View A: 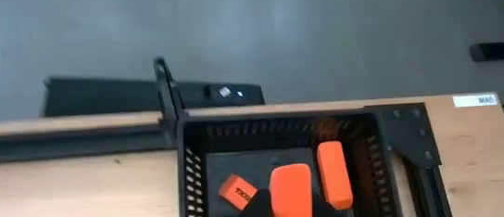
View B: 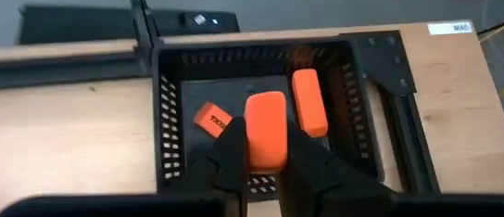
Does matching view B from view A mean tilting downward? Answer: Yes
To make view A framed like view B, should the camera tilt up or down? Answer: Down
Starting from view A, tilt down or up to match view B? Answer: Down
